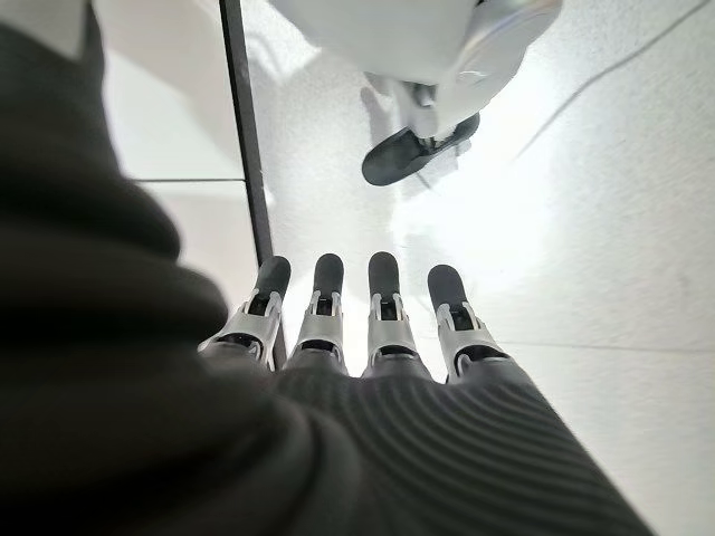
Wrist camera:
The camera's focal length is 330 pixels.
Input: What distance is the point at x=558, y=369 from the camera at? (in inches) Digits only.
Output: 20.8
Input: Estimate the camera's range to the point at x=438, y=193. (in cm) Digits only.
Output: 52.3
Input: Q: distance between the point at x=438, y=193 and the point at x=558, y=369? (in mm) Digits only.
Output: 337
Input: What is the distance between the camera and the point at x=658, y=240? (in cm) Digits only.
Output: 44.7
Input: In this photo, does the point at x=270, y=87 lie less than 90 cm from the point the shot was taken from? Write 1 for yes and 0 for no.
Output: 1
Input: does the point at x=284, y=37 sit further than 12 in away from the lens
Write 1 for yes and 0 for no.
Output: 1
